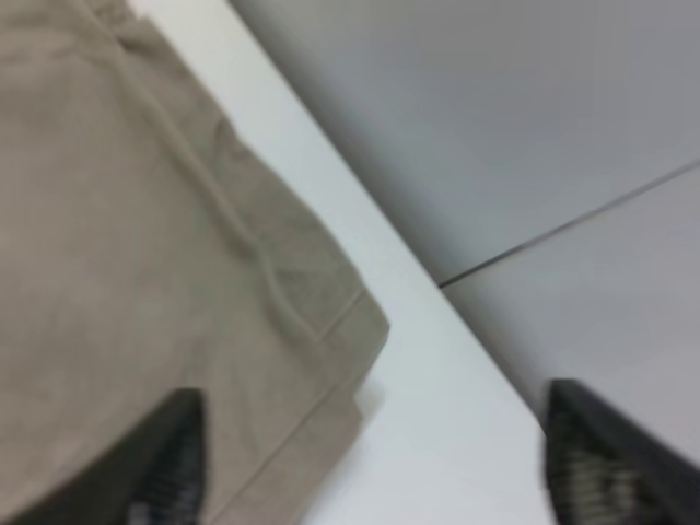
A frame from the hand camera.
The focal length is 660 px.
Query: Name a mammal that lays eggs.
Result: The echidna is a mammal that lays eggs.
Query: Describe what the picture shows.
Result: A brownish-grey piece of cloth with a seam or fold along it lies on a white surface beside pale grey panels, with blurry dark gripper tips at the bottom edge.
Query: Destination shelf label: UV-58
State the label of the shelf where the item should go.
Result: UV-58
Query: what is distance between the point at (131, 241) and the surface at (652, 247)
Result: 8.2 in.
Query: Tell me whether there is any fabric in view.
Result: Yes, there is.
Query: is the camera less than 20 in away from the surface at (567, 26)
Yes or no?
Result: Yes.
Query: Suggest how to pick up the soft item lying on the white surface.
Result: Pinch a raised fold or edge and lift gently.
